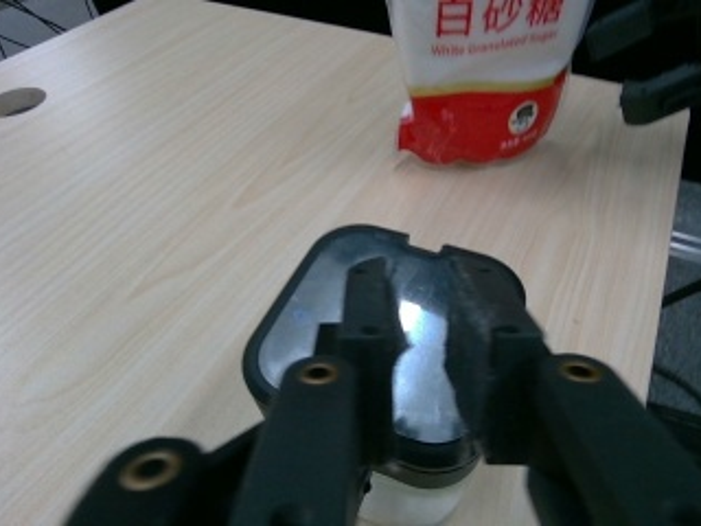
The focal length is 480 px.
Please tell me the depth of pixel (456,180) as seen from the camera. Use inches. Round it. Approx. 13 inches
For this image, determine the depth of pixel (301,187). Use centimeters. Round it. Approx. 33 centimeters
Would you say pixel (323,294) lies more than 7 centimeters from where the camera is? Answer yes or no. Yes
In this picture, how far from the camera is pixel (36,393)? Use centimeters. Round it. Approx. 23 centimeters
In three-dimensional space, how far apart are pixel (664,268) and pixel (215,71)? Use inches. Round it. Approx. 16 inches
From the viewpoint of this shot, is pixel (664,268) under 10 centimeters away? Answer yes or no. No
